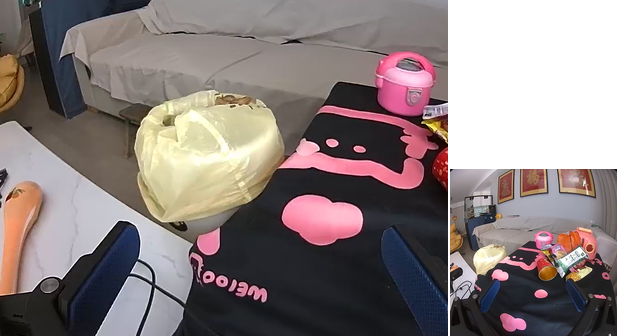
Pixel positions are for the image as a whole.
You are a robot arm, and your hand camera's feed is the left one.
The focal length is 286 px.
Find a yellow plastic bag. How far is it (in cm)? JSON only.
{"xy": [203, 160], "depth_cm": 38.0}
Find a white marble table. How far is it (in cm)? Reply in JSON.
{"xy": [73, 225], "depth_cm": 41.5}
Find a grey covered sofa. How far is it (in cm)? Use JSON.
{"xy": [259, 48], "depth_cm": 128.0}
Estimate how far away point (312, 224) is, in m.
0.30
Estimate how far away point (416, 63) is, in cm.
48.6
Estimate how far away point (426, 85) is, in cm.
46.2
